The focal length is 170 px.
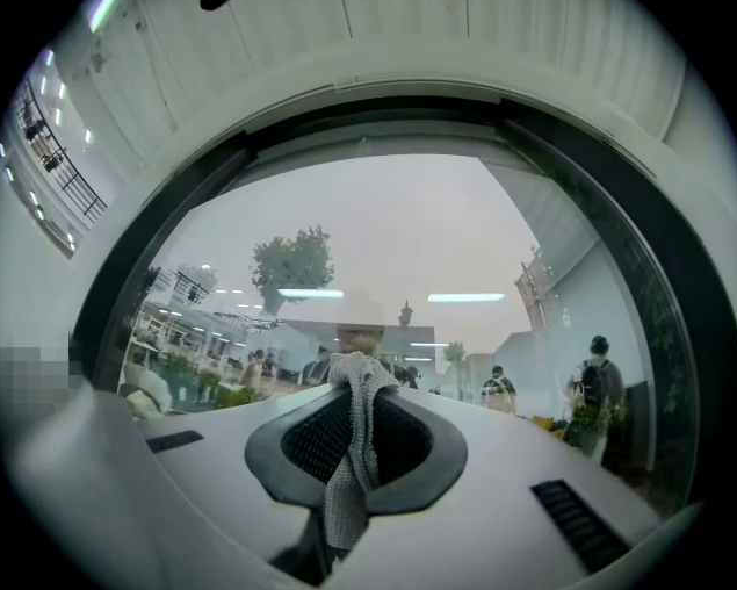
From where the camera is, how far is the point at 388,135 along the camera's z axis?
0.799 metres

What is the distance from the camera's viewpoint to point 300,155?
0.863 metres

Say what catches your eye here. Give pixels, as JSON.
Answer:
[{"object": "grey mesh cloth", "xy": [361, 444]}]

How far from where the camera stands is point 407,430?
82 millimetres

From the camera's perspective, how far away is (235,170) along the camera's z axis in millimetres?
808

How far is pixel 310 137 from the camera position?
840mm

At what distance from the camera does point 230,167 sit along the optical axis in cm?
76.6

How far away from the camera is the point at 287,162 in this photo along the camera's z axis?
85.9 centimetres
